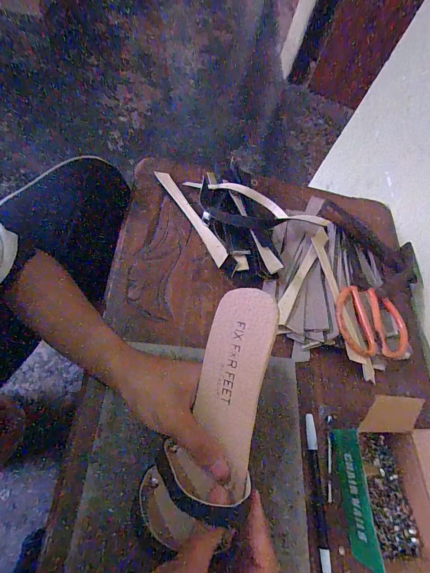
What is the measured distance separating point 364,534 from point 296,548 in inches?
2.75

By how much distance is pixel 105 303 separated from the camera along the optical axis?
361mm

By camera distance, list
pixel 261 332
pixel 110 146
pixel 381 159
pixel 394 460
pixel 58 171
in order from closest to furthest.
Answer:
pixel 261 332, pixel 394 460, pixel 58 171, pixel 110 146, pixel 381 159

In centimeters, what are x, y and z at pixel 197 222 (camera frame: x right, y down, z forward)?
(-2.5, -9.2, 42.2)

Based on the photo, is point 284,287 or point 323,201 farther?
point 323,201

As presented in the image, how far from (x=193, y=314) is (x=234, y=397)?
0.511 feet

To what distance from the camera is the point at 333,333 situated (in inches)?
14.44

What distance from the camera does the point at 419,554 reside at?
0.292m

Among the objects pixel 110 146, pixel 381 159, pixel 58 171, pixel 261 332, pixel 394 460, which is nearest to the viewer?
pixel 261 332

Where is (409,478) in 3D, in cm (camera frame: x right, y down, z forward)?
(21.6, 21.5, 32.4)

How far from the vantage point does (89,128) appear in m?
0.446

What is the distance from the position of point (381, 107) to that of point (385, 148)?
10.7cm

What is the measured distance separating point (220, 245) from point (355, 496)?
324 mm

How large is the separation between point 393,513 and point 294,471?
0.371ft

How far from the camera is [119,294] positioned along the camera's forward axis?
370mm

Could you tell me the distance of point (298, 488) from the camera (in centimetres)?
30.1

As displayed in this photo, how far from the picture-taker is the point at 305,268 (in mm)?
411

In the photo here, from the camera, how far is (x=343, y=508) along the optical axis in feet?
0.980

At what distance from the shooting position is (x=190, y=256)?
1.342ft

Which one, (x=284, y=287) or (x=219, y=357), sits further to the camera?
(x=284, y=287)

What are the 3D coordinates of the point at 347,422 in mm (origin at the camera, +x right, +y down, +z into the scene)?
(158, 161, 346)

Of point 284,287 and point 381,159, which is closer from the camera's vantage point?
point 284,287

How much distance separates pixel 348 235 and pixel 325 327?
0.530 feet
